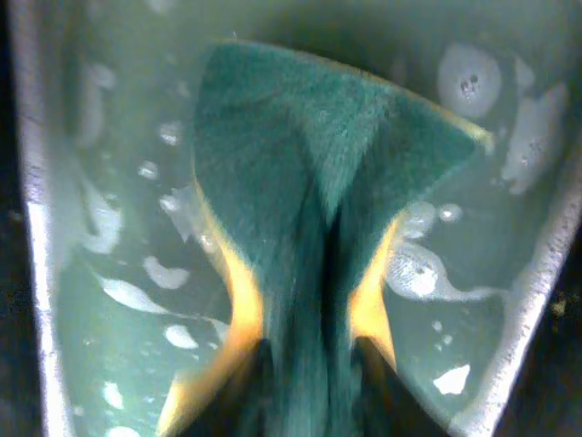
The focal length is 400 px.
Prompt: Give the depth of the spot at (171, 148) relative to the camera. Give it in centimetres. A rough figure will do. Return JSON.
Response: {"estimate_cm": 12}

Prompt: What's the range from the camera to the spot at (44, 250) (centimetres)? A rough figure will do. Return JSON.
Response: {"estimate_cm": 14}

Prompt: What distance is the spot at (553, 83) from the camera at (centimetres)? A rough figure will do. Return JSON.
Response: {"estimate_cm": 11}

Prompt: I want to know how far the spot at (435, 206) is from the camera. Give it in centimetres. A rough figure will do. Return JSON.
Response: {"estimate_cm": 12}

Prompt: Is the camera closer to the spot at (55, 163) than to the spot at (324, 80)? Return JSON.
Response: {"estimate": false}

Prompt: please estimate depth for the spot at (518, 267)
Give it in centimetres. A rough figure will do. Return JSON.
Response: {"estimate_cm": 13}

